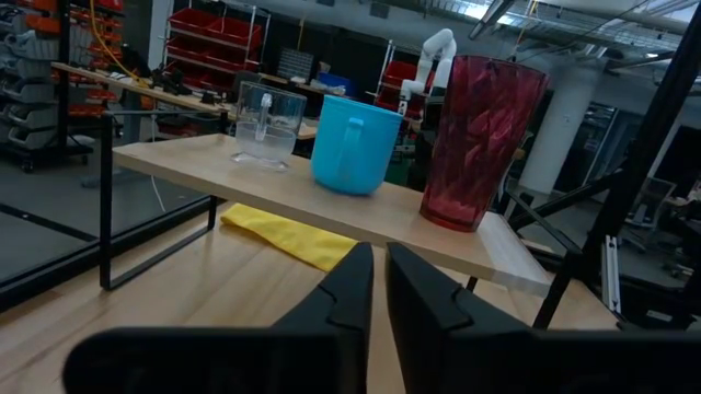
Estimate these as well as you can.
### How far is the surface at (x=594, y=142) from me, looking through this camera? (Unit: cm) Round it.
That's 466 cm.

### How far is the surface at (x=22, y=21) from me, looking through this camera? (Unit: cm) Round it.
That's 219 cm.

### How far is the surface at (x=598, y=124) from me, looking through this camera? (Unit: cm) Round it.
That's 461 cm.

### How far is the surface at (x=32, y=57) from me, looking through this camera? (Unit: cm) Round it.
That's 220 cm.

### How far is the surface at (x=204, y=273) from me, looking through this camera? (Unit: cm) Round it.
That's 43 cm.

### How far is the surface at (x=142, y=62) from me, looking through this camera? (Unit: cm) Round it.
That's 250 cm.

